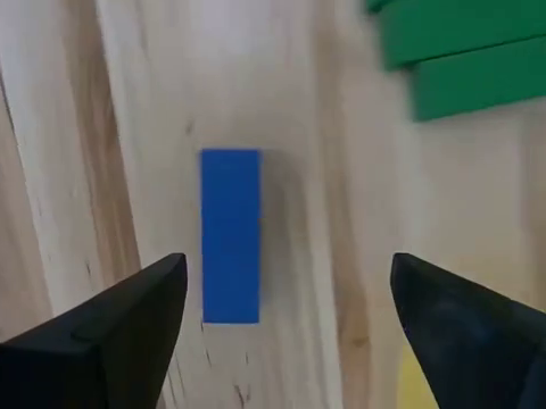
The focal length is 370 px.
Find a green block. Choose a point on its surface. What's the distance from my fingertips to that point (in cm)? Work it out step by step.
Where the fingertips would meet: at (293, 271), depth ≈ 11.0 cm
Green block: at (503, 74), depth ≈ 15.3 cm
Forward = object depth − fingertip depth = 15.3 − 11.0 = 4.3 cm
Right of the fingertips ≈ 9.2 cm
Down from the fingertips ≈ -7.5 cm
Distance = √(forward² + right² + down²) = √(4.3² + 9.2² + (-7.5)²) = 12.6 cm
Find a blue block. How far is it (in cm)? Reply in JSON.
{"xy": [230, 165], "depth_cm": 13.4}
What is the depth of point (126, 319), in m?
0.067
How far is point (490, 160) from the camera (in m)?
0.171
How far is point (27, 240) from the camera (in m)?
0.164
